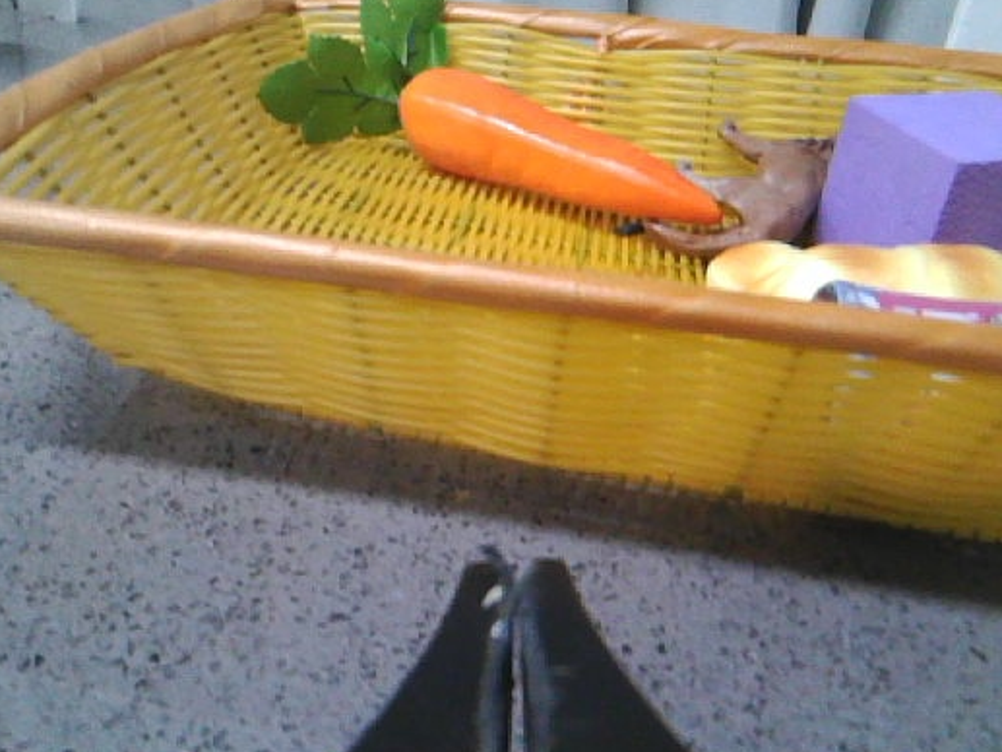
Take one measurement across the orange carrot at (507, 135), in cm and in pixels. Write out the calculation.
Actual size ≈ 13.2 cm
Endpoints: (400, 105), (705, 192)
Size in the image = √((705 − 400)² + (192 − 105)²) = 317 px
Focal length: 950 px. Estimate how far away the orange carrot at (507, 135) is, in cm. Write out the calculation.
Distance from the camera = focal length × actual size / size in the image = 950 × 13.2 / 317 = 39.6 cm
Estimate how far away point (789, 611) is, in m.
0.211
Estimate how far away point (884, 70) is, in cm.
40.4
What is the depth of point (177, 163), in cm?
32.3
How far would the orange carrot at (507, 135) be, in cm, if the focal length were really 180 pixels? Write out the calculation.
Distance from the camera = focal length × actual size / size in the image = 180 × 13.2 / 317 = 7.5 cm
